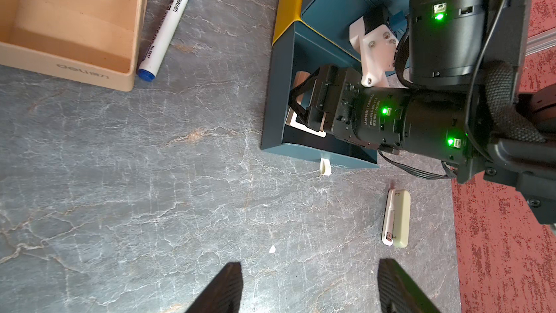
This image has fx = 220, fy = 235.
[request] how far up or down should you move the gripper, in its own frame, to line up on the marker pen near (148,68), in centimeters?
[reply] You'd move 4.9 cm up.
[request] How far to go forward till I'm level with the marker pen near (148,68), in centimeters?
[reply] 17.7 cm more.
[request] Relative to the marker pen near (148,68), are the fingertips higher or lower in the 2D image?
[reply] The fingertips are lower in the 2D image.
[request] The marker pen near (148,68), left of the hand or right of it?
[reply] Confirmed: left.
